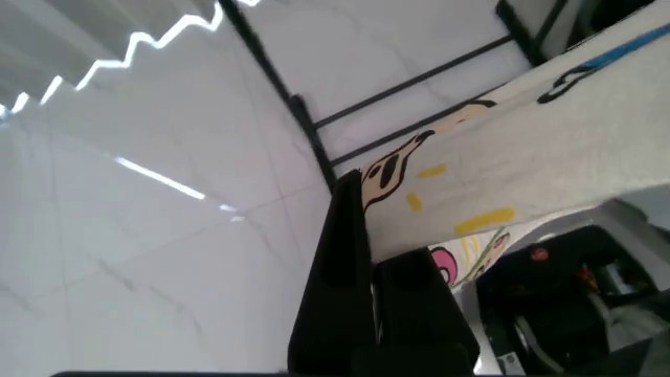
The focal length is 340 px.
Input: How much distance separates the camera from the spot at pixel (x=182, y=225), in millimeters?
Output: 1055 mm
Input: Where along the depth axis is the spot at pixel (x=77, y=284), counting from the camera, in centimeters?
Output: 105.3 cm
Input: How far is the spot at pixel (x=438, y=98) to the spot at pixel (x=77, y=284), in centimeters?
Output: 125.8 cm
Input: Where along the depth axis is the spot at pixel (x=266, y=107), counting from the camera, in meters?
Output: 1.119 m
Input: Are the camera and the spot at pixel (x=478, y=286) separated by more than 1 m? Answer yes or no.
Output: no
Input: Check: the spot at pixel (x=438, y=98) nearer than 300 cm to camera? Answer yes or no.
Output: yes
